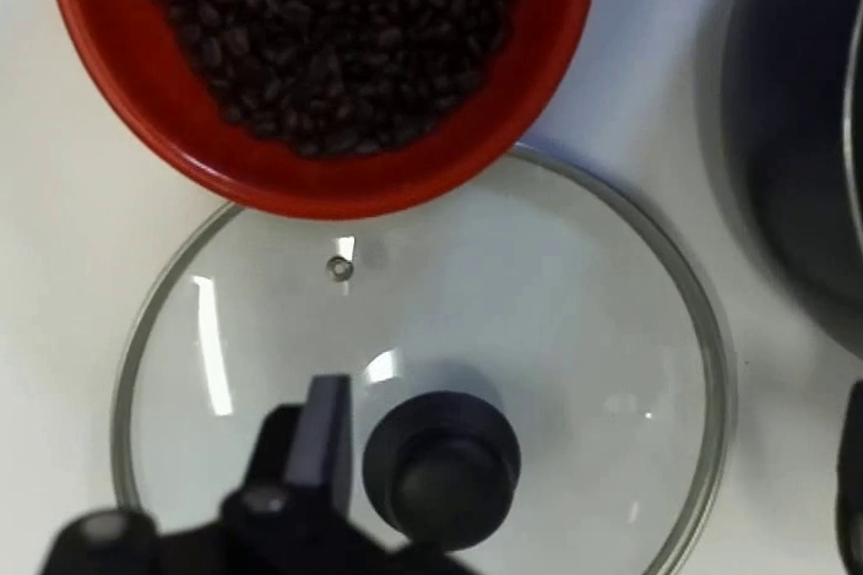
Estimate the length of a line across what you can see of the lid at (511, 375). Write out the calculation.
Real span ≈ 24.4 cm
Endpoints: (150, 296), (728, 423)
Span in the image = √((728 - 150)² + (423 - 296)²) = 592 px
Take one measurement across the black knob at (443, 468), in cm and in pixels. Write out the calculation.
Real span ≈ 5.7 cm
Endpoints: (365, 446), (514, 488)
Span in the image = √((514 - 365)² + (488 - 446)²) = 155 px
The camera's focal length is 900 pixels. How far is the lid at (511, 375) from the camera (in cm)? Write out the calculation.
Distance from the camera = focal length × real span / span in the image = 900 × 24.4 / 592 = 37.1 cm
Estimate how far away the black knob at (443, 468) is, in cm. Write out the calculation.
Distance from the camera = focal length × real span / span in the image = 900 × 5.7 / 155 = 33.1 cm
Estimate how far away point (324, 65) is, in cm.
30.7
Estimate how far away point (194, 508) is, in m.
0.363
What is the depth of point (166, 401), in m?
0.351
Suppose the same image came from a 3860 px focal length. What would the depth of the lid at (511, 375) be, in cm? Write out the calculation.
Distance from the camera = focal length × real span / span in the image = 3860 × 24.4 / 592 = 159.1 cm
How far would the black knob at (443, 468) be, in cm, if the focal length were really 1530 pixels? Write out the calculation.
Distance from the camera = focal length × real span / span in the image = 1530 × 5.7 / 155 = 56.3 cm
